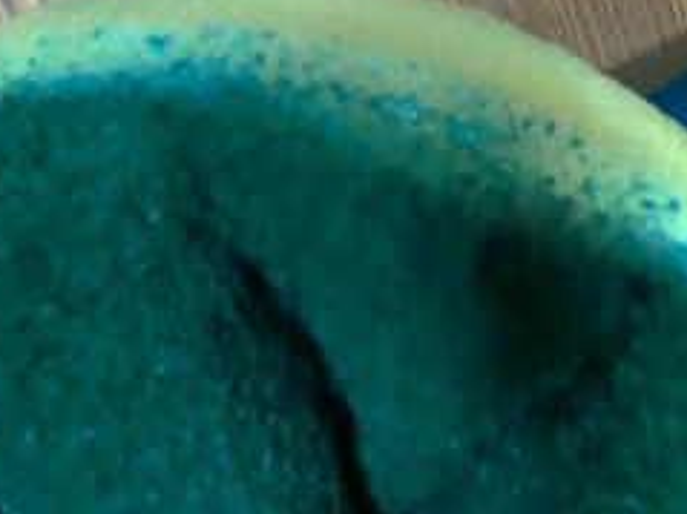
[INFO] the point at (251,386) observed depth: 6.4 centimetres
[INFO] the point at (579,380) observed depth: 6.2 centimetres
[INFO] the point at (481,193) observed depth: 6.0 centimetres
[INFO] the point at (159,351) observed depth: 6.4 centimetres
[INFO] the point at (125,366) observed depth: 6.4 centimetres
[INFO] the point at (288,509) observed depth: 6.5 centimetres
